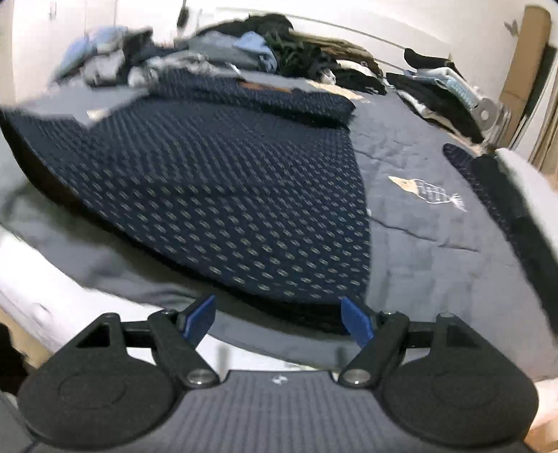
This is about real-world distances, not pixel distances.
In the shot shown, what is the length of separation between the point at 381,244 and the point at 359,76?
3.265ft

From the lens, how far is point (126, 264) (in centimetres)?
20.1

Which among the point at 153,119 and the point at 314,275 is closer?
the point at 314,275

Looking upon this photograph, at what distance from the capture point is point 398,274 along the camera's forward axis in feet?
0.74

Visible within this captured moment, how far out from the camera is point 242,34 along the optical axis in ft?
4.19

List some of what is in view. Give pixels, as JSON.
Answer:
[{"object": "dotted sweater", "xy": [228, 195]}]

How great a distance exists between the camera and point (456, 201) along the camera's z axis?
35.8 centimetres

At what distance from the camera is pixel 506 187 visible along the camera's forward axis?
37.0cm

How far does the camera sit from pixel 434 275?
0.759 feet

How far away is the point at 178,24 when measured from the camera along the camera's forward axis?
1584mm

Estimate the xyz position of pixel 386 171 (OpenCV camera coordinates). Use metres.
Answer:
(0.167, -0.087, 0.389)

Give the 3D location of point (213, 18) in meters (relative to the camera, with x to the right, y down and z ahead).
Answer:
(-0.495, -1.583, 1.518)

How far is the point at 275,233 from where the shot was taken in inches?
8.73

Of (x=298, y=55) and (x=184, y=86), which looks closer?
(x=184, y=86)

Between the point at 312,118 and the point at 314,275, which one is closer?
the point at 314,275

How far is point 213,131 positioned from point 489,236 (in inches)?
17.16

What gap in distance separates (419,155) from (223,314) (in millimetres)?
485

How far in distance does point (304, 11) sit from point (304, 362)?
78.08 inches
